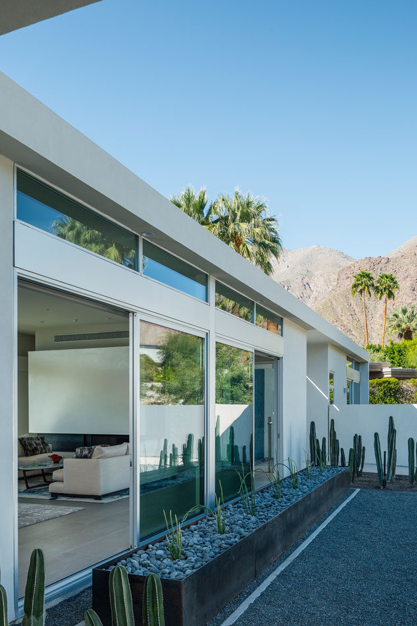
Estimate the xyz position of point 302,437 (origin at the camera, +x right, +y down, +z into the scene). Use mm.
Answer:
(1962, 2600, 12380)

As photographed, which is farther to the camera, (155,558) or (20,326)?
(20,326)

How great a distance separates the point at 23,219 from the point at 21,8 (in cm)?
232

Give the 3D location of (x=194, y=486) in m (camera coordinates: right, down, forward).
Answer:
(-0.17, 2.04, 6.96)

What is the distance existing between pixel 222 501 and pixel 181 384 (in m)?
2.03

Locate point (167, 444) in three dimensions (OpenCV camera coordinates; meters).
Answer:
(-0.43, 1.38, 6.24)

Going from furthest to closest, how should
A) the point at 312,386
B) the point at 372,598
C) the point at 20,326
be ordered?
the point at 312,386 → the point at 20,326 → the point at 372,598

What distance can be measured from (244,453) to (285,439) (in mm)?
2234

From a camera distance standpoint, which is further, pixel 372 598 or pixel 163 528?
pixel 163 528

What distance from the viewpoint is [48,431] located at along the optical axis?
42.2 feet

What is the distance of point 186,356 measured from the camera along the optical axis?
6.91 meters

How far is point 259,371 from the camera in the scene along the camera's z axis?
9.93m

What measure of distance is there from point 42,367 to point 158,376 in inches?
300

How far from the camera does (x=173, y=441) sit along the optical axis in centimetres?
638

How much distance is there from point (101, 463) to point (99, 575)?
16.0 feet

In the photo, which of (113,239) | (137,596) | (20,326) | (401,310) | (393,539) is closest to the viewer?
(137,596)

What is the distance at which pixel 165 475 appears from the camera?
618 cm

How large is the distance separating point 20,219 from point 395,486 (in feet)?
28.3

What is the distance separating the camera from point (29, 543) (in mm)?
6150

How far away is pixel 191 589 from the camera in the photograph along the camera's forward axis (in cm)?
379

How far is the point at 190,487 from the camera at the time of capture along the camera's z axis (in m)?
6.83

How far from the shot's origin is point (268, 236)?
800 inches

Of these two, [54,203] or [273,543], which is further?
[273,543]
